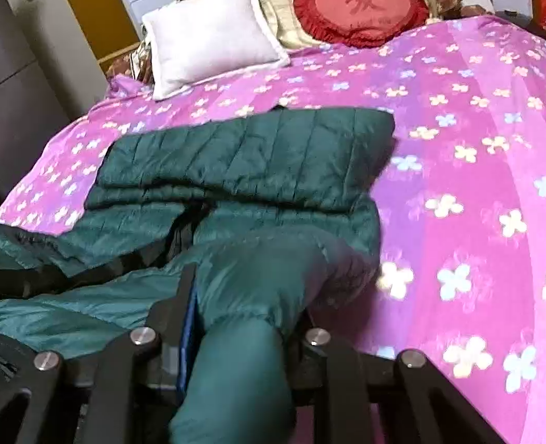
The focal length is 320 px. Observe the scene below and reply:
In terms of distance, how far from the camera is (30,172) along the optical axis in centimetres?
77.2

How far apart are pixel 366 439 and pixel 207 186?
34.7cm

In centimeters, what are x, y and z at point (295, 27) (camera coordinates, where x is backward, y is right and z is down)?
(-95.0, 9.9, -66.6)

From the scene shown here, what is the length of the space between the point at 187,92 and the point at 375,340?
82.9 cm

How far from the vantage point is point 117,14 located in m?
1.138

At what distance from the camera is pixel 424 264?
11.34 inches

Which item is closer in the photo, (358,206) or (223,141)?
(358,206)

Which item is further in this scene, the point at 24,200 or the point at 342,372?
the point at 24,200

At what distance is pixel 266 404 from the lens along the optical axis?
0.218 ft

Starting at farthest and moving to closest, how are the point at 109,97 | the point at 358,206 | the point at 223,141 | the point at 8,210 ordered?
the point at 109,97, the point at 8,210, the point at 223,141, the point at 358,206

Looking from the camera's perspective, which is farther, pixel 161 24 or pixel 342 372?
pixel 161 24

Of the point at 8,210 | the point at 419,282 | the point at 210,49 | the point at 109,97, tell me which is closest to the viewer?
the point at 419,282

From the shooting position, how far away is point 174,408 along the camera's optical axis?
0.066 m

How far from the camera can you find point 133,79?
0.961m

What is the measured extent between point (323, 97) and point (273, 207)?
1.111 ft

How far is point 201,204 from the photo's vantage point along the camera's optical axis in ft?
1.290

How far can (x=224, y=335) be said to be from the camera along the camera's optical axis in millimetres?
80

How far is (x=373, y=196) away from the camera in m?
0.371

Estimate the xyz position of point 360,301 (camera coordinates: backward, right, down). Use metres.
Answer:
(-0.282, 0.082, 0.074)

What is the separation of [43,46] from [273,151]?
1940 mm

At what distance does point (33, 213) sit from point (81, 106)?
146.1cm

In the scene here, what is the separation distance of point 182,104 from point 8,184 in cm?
104.0

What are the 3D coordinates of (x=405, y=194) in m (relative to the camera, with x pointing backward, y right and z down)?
(-0.359, 0.161, -0.030)
